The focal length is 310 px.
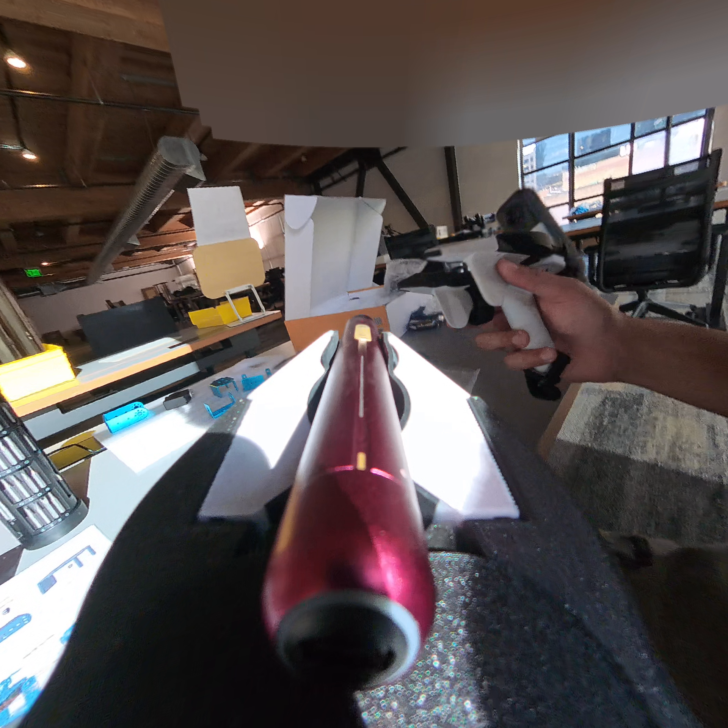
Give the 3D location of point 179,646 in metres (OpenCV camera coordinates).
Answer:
(-0.026, 0.039, 0.042)

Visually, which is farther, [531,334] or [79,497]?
[79,497]

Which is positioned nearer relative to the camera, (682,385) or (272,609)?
(272,609)

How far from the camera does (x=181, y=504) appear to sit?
6.4cm

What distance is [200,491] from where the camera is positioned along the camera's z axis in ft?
0.219

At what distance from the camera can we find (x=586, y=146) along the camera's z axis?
15.865ft

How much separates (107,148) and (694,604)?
23.336 ft

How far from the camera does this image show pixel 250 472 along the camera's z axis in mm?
71

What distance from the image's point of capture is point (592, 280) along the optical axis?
2.076 metres

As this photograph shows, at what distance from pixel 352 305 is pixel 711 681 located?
837 millimetres

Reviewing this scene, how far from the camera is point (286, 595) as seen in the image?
0.043 metres

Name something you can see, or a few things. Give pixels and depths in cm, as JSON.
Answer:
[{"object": "worktop", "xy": [130, 484], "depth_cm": 39.5}, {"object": "open white box", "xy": [331, 252], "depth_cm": 85.0}]

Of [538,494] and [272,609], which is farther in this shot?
[538,494]

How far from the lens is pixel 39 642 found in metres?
0.222

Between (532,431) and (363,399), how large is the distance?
289mm

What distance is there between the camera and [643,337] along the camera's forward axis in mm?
243

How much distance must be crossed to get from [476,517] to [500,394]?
351mm

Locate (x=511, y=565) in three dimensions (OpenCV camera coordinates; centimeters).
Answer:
(2.6, 3.6, 5.4)
